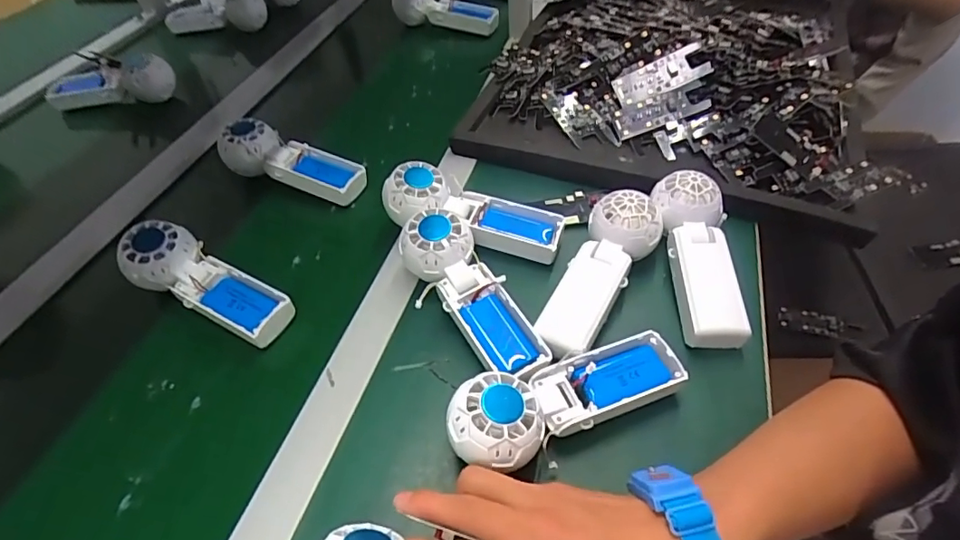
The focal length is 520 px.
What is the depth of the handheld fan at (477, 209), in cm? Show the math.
Edges: (383, 184), (558, 242)
Real span ~ 17.7 cm
Span in the image = sqrt((558 - 383)**2 + (242 - 184)**2) = 184 px
Distance from the camera = focal length * real span / span in the image = 520 * 17.7 / 184 = 50.0 cm
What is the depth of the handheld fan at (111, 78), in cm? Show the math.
Edges: (47, 90), (176, 78)
Real span ~ 18.4 cm
Span in the image = sqrt((176 - 47)**2 + (90 - 78)**2) = 130 px
Distance from the camera = focal length * real span / span in the image = 520 * 18.4 / 130 = 73.6 cm
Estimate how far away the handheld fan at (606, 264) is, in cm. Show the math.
Edges: (640, 191), (556, 357)
Real span ~ 15.6 cm
Span in the image = sqrt((640 - 556)**2 + (357 - 191)**2) = 186 px
Distance from the camera = focal length * real span / span in the image = 520 * 15.6 / 186 = 43.6 cm
